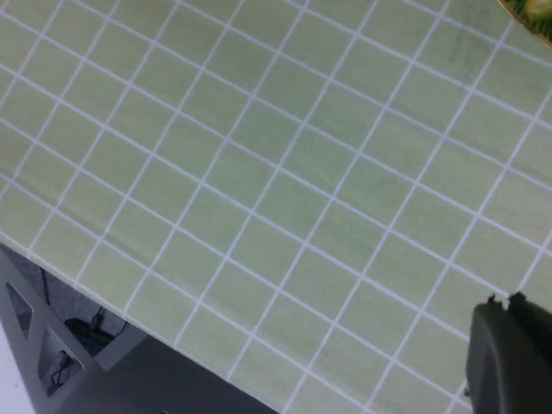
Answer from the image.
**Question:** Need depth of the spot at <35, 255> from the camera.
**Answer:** 438 millimetres

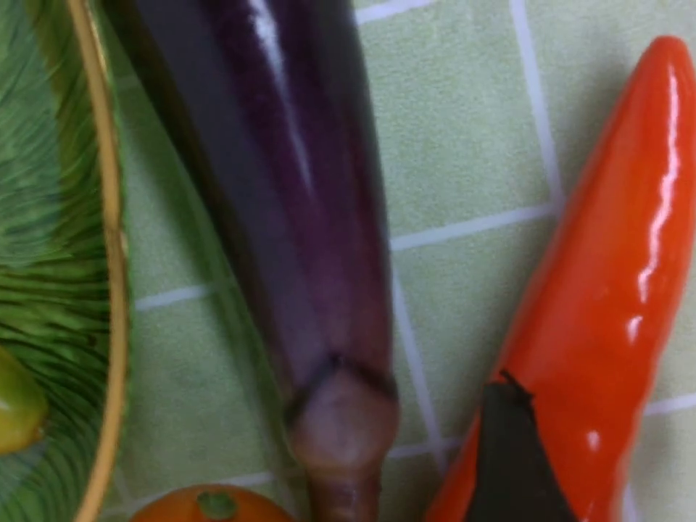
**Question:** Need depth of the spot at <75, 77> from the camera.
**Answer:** 131 millimetres

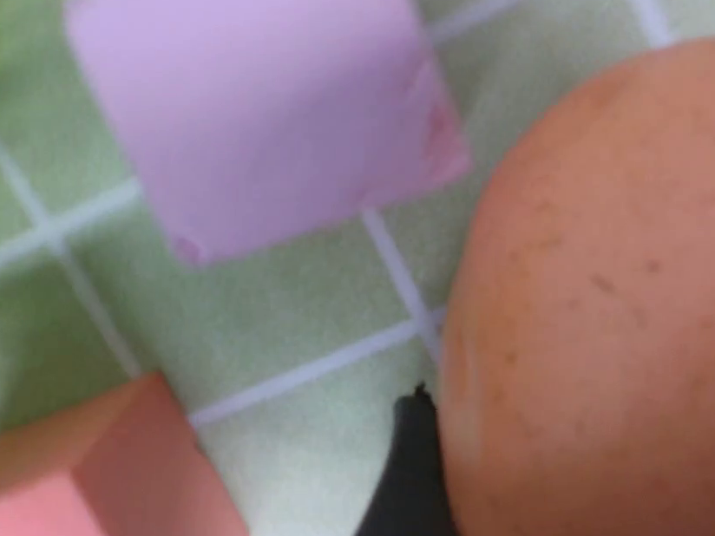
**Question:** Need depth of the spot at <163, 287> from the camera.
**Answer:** 123 millimetres

